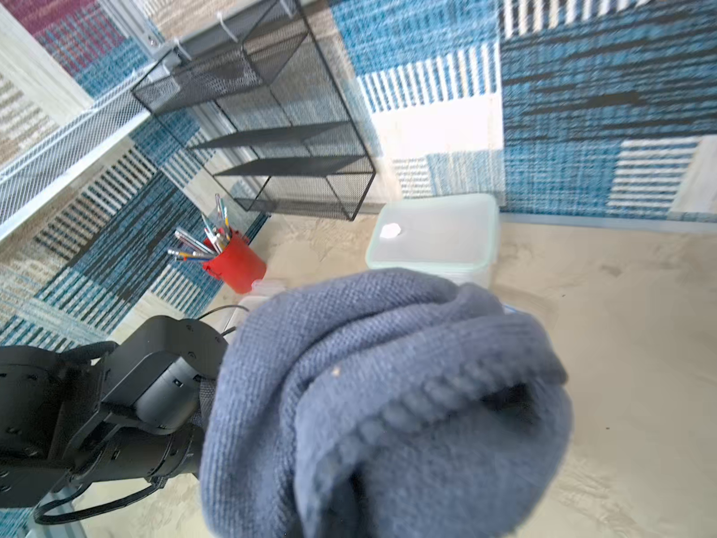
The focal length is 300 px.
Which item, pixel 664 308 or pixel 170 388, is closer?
pixel 170 388

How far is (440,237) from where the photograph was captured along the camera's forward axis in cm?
46.9

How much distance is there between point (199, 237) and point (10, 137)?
1.162ft

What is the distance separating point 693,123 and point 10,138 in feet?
3.204

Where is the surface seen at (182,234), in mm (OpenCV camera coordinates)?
(-380, -69, 645)

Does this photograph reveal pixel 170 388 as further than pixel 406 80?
No

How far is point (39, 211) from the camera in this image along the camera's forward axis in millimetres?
532

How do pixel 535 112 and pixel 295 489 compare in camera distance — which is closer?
pixel 295 489

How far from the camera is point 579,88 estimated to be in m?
0.381

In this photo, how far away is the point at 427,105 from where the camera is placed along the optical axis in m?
0.487

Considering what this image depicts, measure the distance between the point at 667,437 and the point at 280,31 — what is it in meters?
0.662

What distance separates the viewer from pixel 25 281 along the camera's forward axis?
0.532 m

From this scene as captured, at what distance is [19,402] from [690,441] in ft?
1.807

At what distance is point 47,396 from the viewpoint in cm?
19.4

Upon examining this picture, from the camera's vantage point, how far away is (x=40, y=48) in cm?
50.2

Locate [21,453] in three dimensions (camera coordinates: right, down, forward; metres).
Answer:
(-0.201, 0.102, 0.177)

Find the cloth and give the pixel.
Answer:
(384, 395)

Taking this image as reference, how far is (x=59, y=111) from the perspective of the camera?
20.88 inches
